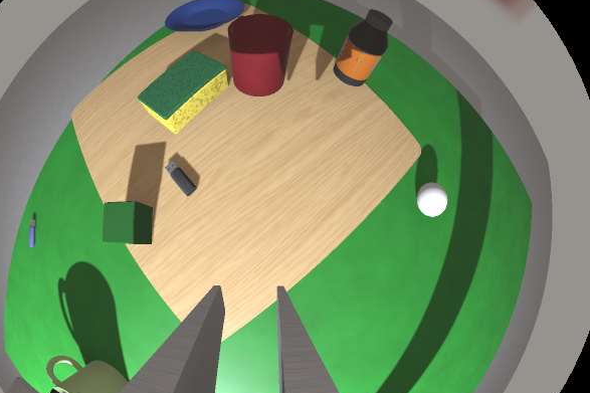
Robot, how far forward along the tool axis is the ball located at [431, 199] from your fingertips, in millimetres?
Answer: The ball located at [431, 199] is 115 mm ahead.
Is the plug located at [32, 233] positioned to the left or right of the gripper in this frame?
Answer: Left, that's it.
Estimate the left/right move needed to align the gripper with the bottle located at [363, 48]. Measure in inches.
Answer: 5 in to the right.
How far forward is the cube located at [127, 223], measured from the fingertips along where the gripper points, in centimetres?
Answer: Estimated 8 cm.
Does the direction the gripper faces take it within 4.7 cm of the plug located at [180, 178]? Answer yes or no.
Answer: No.
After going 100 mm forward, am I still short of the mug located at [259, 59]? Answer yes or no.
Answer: Yes.
